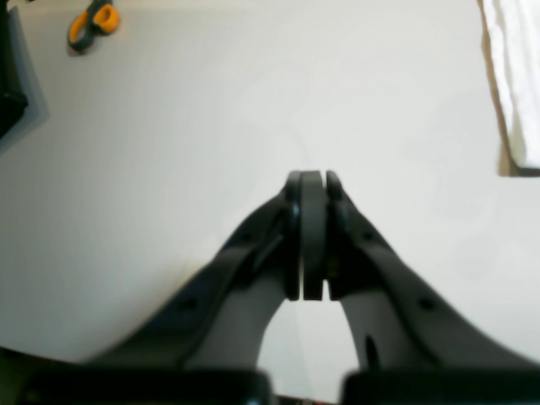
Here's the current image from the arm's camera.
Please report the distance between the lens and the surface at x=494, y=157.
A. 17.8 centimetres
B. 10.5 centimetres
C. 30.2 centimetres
A
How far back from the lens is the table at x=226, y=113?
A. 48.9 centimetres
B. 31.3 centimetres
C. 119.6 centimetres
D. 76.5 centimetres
B
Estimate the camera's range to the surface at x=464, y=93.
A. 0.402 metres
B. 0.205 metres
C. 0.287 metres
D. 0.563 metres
B
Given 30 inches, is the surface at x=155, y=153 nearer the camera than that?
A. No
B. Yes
B
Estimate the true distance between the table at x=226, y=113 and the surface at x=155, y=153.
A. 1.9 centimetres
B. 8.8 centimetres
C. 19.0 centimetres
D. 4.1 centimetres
B
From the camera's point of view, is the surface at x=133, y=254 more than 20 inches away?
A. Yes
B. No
B
